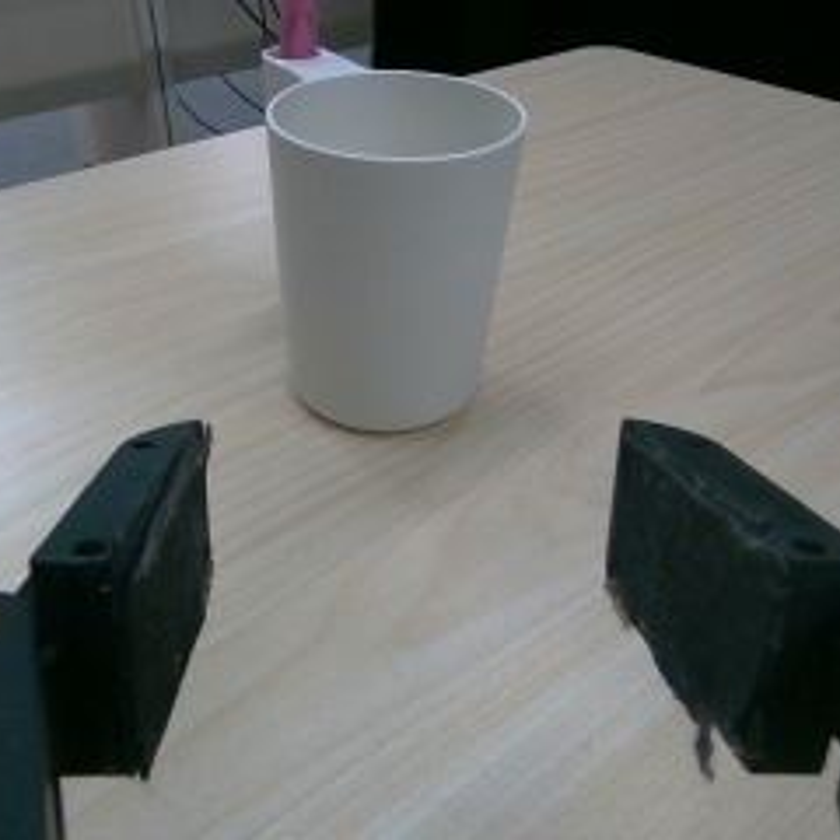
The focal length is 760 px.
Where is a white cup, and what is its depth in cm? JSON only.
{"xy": [393, 246], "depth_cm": 20.5}
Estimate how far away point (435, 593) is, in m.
0.207
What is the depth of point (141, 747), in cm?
7.4
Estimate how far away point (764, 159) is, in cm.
44.3
